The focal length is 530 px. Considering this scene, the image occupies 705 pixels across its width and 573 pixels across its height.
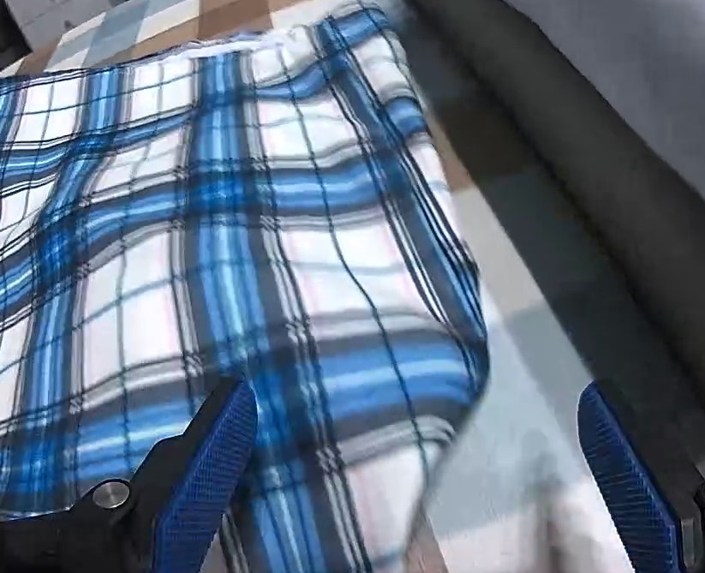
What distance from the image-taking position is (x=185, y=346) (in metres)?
0.15

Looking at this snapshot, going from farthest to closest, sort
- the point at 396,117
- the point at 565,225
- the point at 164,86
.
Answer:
the point at 164,86 > the point at 396,117 > the point at 565,225

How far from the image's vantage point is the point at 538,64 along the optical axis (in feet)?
0.56

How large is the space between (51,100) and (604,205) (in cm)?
32.1

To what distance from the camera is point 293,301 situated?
164mm

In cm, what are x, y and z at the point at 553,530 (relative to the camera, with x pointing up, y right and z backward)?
(-7.0, 5.4, -13.0)

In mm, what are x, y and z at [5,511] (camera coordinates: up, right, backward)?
(-79, -122, -143)

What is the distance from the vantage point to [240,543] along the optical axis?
0.12 meters

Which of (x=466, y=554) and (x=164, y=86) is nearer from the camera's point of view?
(x=466, y=554)

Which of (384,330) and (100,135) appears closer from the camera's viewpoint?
(384,330)

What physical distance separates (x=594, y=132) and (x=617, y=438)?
0.11 meters

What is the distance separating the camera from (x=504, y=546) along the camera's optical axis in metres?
0.13

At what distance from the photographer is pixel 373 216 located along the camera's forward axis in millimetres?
198

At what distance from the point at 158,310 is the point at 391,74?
16.6 centimetres

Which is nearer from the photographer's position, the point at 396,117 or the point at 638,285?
the point at 638,285

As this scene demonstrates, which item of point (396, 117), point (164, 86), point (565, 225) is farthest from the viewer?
point (164, 86)

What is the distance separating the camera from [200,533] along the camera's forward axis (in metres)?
0.09

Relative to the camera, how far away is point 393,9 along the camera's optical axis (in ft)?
1.01

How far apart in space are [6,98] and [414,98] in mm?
275

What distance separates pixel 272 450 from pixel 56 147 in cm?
23.4

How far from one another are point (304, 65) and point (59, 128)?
154 mm

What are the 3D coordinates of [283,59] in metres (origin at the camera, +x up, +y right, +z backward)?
(0.133, -0.044, -0.293)

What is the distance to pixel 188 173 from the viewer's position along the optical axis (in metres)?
0.21
